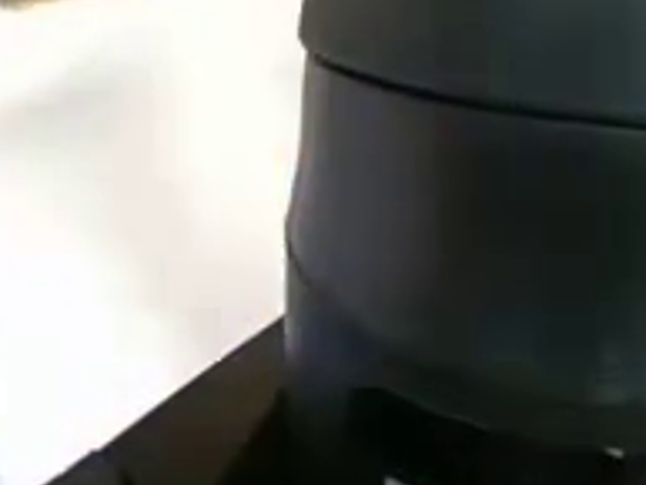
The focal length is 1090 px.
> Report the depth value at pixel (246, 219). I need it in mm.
around 274 mm
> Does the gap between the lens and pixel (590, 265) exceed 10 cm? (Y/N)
N
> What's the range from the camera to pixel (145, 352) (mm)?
around 254 mm
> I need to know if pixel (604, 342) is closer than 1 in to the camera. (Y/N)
N
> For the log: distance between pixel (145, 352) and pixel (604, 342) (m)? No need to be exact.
around 0.20 m
